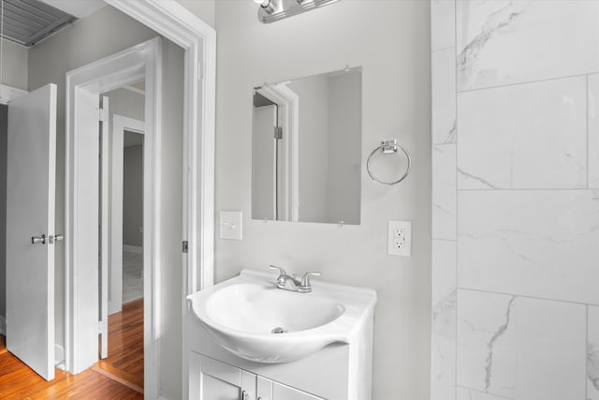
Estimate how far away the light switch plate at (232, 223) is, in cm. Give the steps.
Edge pixels: (231, 210), (231, 239)
Real size ≈ 14.0 cm
Size in the image = 239 - 210 = 29 px
Focal length ≈ 290 px
Distance = focal length × real size / size in the image = 290 × 14.0 / 29 = 140.0 cm
